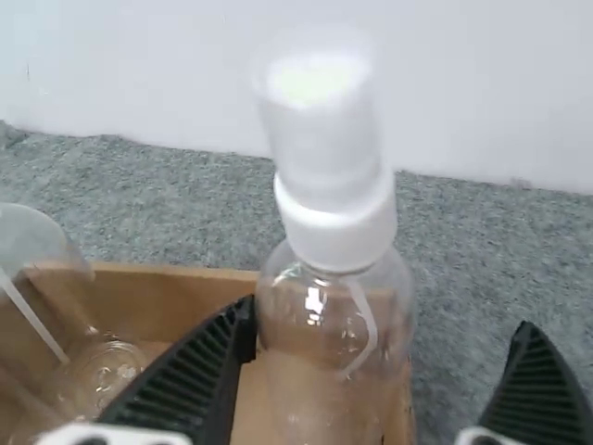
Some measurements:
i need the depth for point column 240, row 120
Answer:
30.0 cm.
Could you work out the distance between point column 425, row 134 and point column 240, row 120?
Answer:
12.9 cm.
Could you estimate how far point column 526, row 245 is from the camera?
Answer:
23.2 cm.
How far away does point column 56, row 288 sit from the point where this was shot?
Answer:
17.2 cm.
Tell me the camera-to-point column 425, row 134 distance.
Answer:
26.6 cm.
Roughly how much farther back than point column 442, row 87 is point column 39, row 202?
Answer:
4.6 cm.
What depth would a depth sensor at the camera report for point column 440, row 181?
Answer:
27.9 cm.
